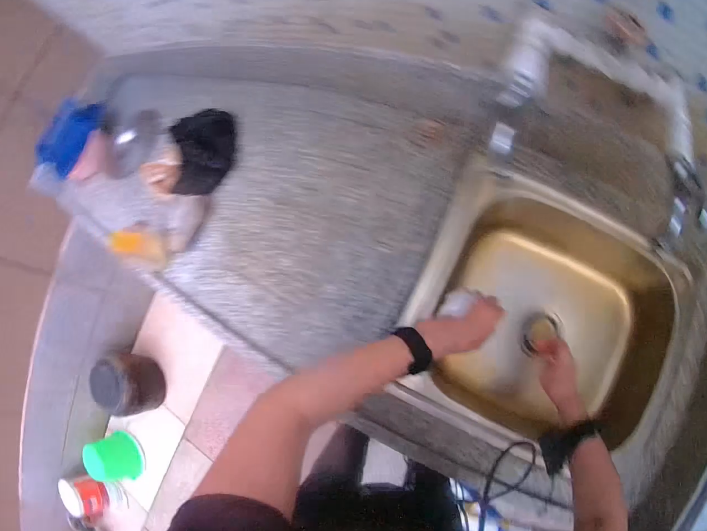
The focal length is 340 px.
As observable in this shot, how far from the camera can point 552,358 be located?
502 mm

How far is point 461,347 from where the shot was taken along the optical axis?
426mm

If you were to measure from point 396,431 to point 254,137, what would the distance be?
0.693 meters

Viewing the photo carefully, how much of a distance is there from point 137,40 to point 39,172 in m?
0.765

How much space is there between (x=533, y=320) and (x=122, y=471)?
93.61 inches

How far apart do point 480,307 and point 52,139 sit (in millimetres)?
1585

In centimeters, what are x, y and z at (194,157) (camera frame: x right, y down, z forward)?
(-37.4, -25.8, 72.1)

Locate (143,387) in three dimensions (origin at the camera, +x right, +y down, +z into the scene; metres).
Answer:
(-1.221, 0.742, 1.660)

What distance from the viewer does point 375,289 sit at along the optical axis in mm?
594

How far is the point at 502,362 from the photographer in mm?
689

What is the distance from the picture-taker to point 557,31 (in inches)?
10.76

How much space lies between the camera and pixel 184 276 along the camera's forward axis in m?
0.704

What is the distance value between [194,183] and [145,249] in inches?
7.81

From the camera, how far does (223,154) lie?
0.721 meters

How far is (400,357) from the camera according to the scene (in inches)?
16.23

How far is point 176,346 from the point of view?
1.603 metres

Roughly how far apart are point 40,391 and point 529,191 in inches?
93.82

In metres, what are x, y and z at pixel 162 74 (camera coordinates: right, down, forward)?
(-0.598, -0.624, 0.850)
